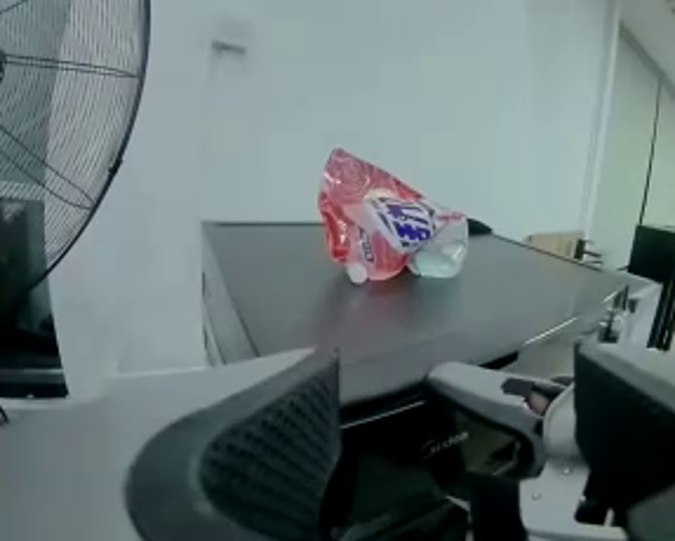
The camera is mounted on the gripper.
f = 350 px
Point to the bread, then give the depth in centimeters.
I can't see the bread here.
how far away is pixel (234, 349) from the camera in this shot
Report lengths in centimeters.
Close to 38.2 cm.
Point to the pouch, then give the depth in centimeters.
(386, 219), 46.9 cm
